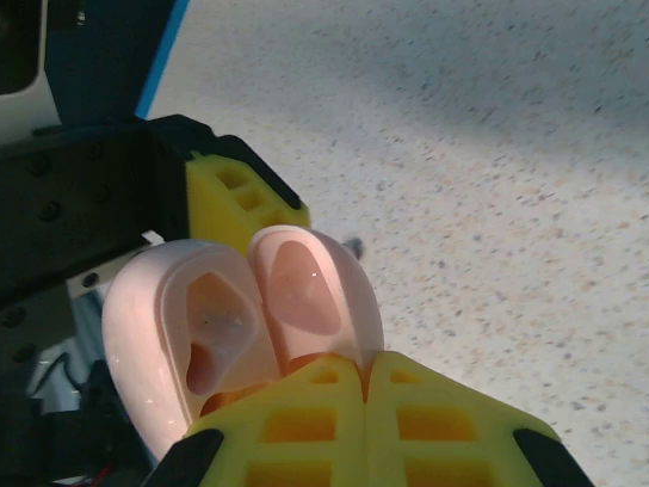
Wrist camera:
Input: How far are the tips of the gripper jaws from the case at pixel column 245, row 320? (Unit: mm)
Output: Estimated at 27 millimeters.
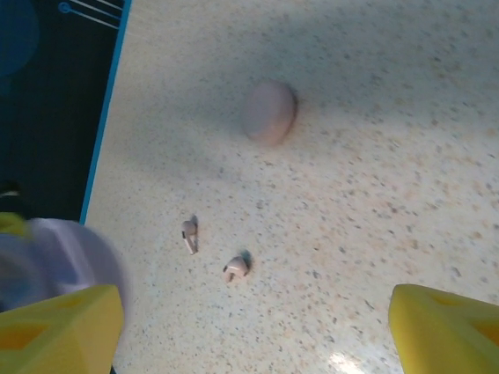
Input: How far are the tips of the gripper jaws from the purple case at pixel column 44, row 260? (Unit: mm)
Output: Estimated at 60 millimeters.
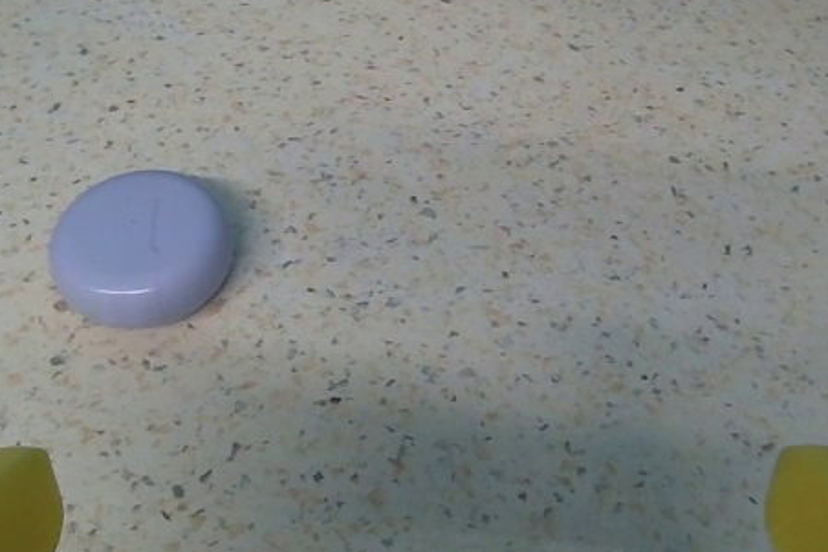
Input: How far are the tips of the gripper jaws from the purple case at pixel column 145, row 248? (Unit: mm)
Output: Estimated at 121 millimeters.
